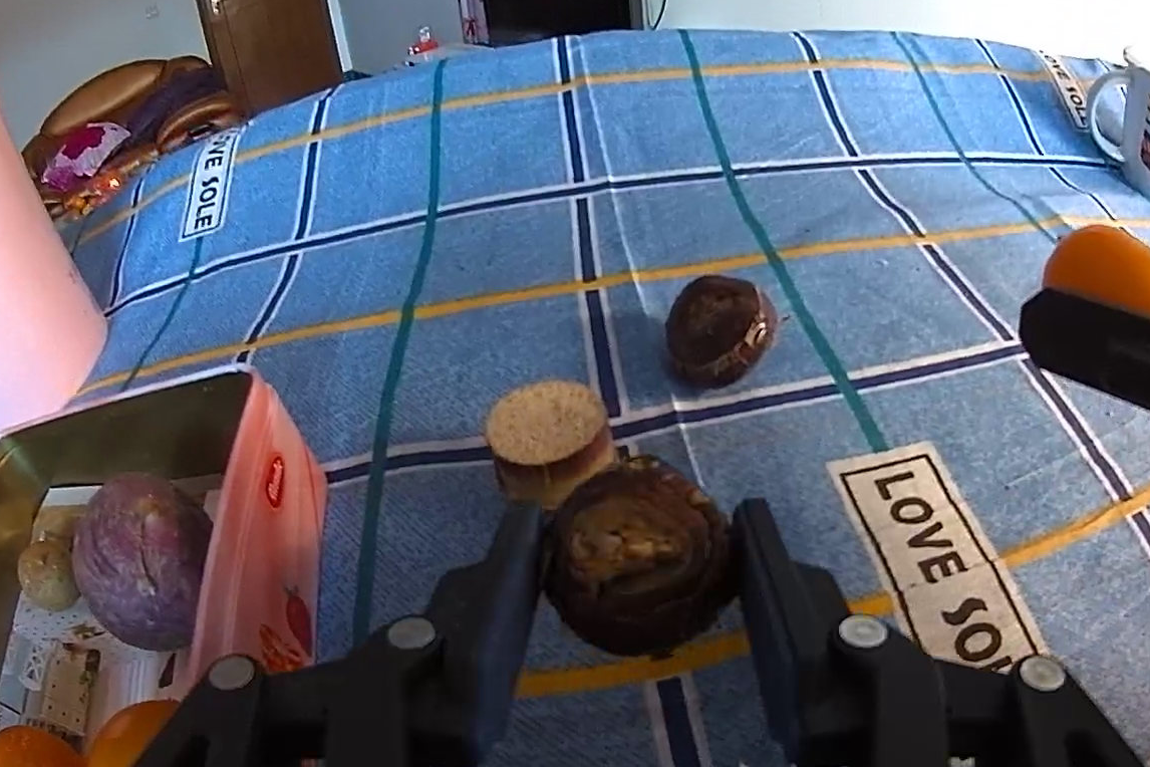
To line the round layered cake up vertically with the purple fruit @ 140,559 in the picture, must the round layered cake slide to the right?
no

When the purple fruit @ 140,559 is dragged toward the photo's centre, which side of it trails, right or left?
left

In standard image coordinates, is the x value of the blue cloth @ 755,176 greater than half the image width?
yes

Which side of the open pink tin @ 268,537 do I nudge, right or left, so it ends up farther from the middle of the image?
right

